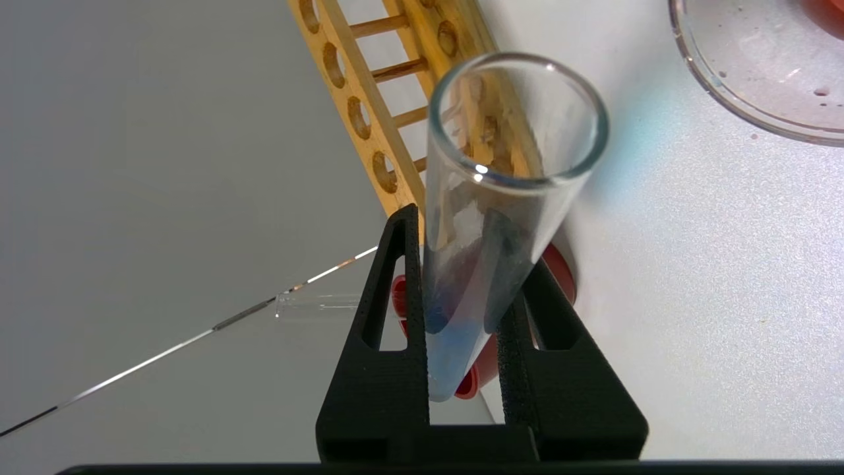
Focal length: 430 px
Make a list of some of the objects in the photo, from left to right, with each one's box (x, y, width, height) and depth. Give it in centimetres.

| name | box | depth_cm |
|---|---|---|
| wooden test tube rack | [288, 0, 253, 242] | 24.8 |
| thin metal rod | [349, 14, 60, 24] | 25.5 |
| clear glass dish | [669, 0, 175, 146] | 12.3 |

